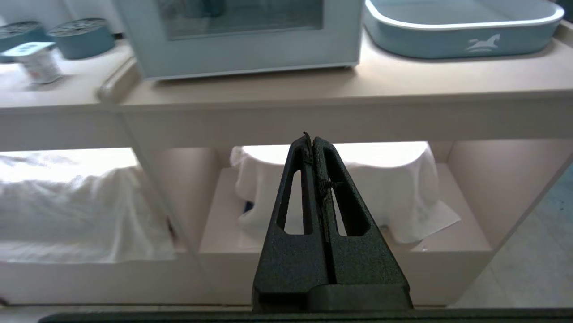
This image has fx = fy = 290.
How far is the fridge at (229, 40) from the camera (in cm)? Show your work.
True span ≈ 37.5 cm
Endpoints: (128, 40), (361, 40)
Apparent span = 361 − 128 = 233 px
Depth = focal length × true span ÷ apparent span = 290 × 37.5 ÷ 233 = 46.7 cm
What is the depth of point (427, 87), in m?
0.48
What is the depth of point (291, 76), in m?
0.53
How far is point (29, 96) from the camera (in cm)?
52.5
